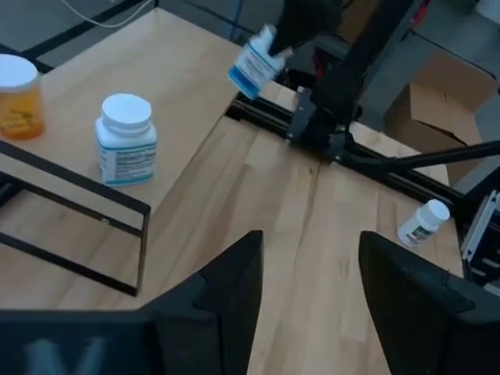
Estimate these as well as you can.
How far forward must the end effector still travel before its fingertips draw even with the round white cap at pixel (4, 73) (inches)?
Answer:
about 8.1 inches
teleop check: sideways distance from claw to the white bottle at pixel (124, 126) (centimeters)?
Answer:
14.5 centimeters to the left
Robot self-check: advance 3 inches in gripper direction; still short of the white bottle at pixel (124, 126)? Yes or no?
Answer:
yes
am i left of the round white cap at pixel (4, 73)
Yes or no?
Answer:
no
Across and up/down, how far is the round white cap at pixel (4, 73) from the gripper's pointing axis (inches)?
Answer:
9.9 inches to the left, then 2.1 inches up
